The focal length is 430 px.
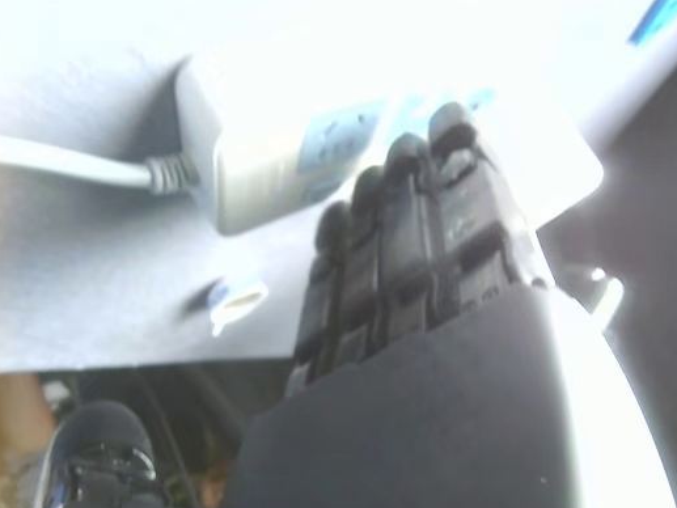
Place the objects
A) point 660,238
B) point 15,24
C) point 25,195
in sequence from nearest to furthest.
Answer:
point 15,24
point 25,195
point 660,238

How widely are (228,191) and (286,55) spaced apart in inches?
1.94

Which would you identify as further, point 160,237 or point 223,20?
point 160,237

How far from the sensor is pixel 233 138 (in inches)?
5.13

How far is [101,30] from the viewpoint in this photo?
0.118 metres

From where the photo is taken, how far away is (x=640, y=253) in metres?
0.690

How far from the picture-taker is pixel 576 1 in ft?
0.845

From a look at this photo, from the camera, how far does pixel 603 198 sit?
0.730 meters

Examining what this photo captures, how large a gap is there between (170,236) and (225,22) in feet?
0.375

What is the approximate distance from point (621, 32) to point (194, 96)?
1.144 ft

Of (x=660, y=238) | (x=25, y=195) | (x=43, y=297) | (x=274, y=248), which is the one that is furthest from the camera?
(x=660, y=238)

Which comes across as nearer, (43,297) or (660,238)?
(43,297)

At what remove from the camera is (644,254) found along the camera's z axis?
0.686 m

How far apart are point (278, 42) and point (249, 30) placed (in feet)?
0.036

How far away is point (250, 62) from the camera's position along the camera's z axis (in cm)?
14.3

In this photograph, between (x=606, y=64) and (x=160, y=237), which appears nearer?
(x=160, y=237)

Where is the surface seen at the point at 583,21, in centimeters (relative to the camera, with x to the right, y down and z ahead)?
(15.5, -14.7, 28.4)

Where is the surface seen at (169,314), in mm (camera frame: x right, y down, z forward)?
(-119, 43, 302)

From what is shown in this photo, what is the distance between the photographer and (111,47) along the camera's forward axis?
0.124 meters

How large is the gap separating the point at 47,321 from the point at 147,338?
0.098m

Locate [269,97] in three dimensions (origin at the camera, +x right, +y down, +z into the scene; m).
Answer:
(-0.021, -0.048, 0.137)

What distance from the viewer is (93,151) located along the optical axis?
14.8 centimetres

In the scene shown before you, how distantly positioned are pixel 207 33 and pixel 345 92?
0.150 ft
